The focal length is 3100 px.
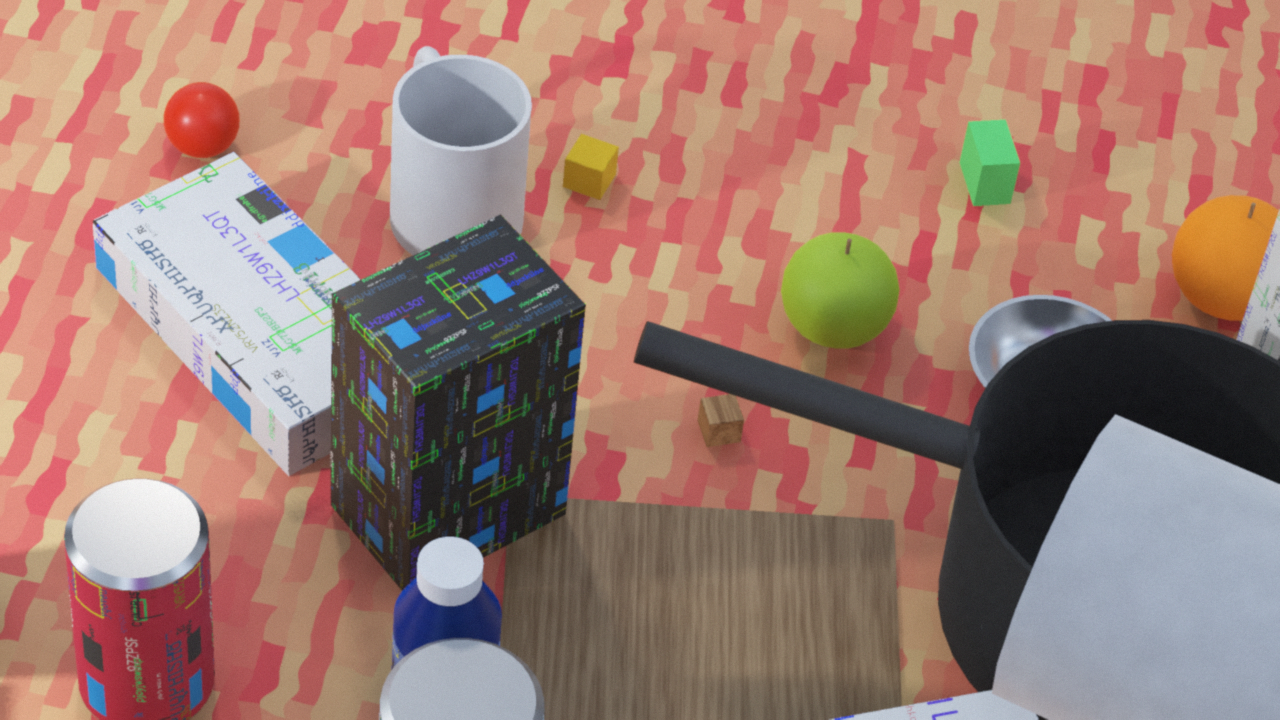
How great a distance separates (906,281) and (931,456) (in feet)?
0.79

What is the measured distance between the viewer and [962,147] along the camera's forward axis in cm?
181.6

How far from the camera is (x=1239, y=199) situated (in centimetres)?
171.5

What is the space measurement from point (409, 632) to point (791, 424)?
0.31m

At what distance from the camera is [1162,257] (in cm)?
176.8

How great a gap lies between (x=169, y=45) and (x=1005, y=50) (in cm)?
50.0

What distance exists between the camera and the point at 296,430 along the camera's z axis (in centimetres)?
158.9

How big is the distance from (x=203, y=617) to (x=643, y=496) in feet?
0.88

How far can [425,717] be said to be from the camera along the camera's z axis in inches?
54.50

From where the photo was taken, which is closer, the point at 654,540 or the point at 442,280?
the point at 442,280

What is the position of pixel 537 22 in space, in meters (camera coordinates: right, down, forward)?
(-0.061, -0.202, 1.859)

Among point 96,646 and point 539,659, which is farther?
point 539,659

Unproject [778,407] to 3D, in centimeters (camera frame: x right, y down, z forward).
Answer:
(6.8, 2.3, 151.3)

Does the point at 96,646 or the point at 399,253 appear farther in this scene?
the point at 399,253

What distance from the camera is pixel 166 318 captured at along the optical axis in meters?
1.65

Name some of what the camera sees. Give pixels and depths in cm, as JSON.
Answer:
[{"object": "block", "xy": [989, 162], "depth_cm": 176.1}, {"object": "can", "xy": [141, 601], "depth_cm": 141.7}]

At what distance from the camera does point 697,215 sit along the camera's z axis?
1.76 meters

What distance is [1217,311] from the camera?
1.71 m
